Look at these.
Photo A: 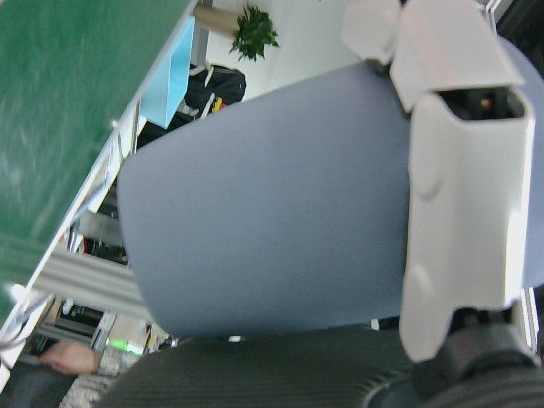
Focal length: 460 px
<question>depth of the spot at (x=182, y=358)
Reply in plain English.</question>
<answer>10.2 cm or so.</answer>
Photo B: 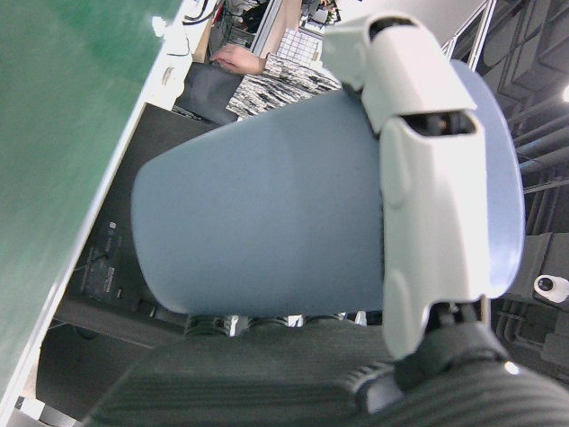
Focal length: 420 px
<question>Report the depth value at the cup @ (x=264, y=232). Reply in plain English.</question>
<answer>The cup @ (x=264, y=232) sits about 10.5 cm away.</answer>
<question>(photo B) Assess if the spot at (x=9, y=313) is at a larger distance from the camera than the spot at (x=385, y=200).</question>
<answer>Yes.</answer>
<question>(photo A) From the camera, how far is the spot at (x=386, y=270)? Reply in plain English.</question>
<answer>Roughly 10.4 cm from the viewpoint.</answer>
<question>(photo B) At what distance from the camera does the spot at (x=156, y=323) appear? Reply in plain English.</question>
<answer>That's 55.0 cm.</answer>
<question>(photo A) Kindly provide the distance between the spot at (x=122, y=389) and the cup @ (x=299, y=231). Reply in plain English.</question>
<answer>My estimate is 4.8 cm.</answer>
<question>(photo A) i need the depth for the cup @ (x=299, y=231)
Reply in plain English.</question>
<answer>Estimated at 10.3 cm.</answer>
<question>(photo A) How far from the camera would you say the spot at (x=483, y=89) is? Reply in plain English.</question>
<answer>Somewhere near 7.4 cm.</answer>
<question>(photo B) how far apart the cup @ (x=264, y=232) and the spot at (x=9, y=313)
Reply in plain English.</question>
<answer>It comes to 14.8 cm.</answer>
